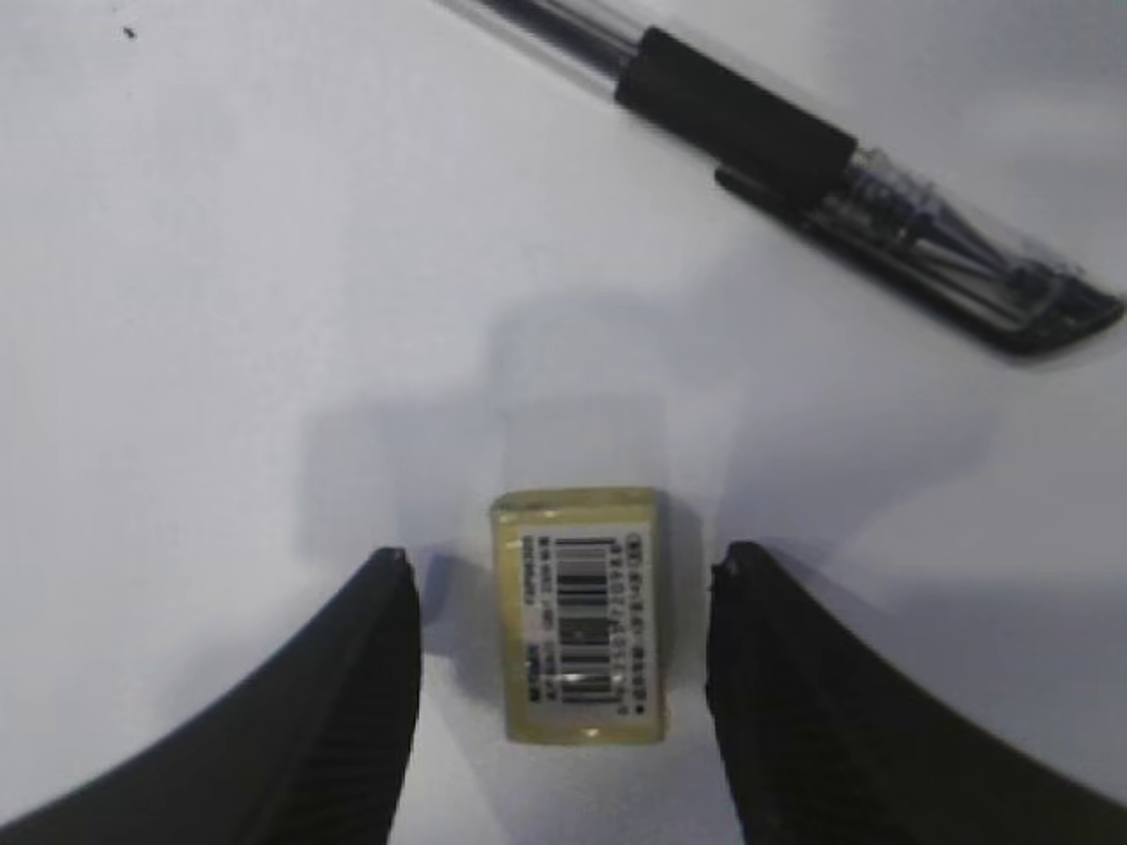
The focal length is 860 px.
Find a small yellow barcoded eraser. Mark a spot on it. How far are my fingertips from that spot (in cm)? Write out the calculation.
Where the fingertips would meet: pixel (558, 570), depth: about 12.1 cm
Small yellow barcoded eraser: pixel (581, 639), depth: about 11.4 cm
Forward = object depth - fingertip depth = 11.4 - 12.1 = -0.7 cm
Right of the fingertips: about 0.3 cm
Down from the fingertips: about 0.8 cm
Total distance = sqrt(forward^2 + right^2 + down^2) = sqrt((-0.7)^2 + 0.3^2 + 0.8^2) = 1.1 cm
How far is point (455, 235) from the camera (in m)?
0.122
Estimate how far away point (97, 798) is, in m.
0.064
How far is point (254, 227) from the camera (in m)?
0.125
